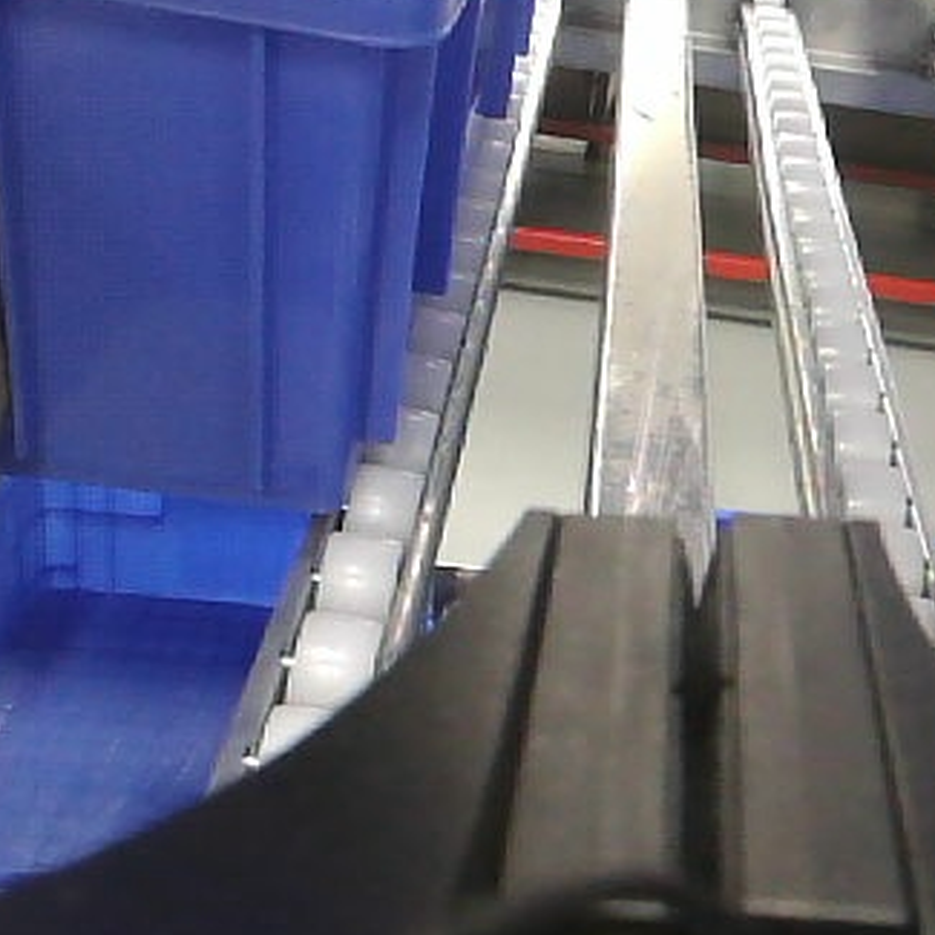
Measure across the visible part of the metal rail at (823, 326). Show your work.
Actual size ~ 4.5 cm
Edge pixels: (781, 338), (873, 314)
Apparent size = sqrt((873 - 781)**2 + (338 - 314)**2) = 95 px
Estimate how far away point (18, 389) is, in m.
0.378
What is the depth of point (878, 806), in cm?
8.1
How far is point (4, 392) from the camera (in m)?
0.378
